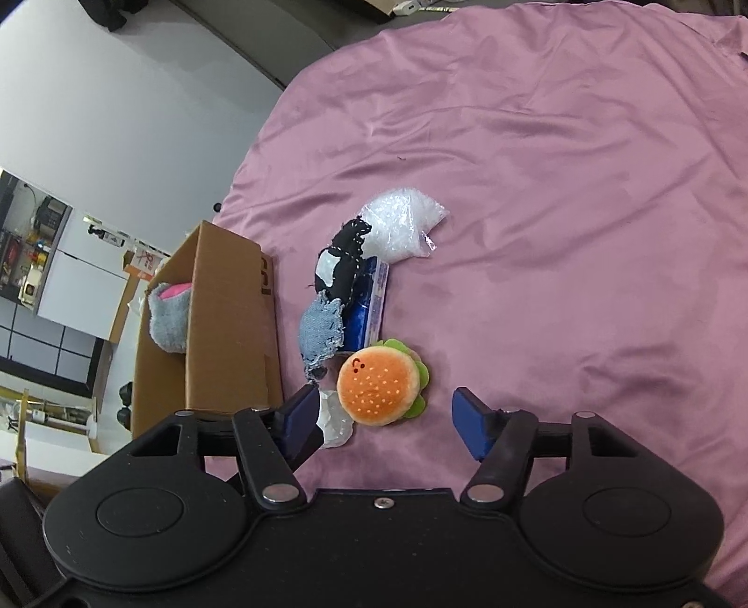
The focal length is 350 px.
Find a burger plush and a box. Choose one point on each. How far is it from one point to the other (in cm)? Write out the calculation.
Burger plush: pixel (383, 379), depth ≈ 20.1 cm
Box: pixel (229, 368), depth ≈ 25.1 cm
Offset across the image ≈ 12.0 cm
Depth offset = 25.1 - 20.1 = 5.0 cm
Straight-line distance = sqrt(offset across the image^2 + depth offset^2) = sqrt(12.0^2 + 5.0^2) = 13.0 cm
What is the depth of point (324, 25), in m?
0.495
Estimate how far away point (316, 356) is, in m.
0.220
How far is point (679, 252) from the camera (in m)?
0.142
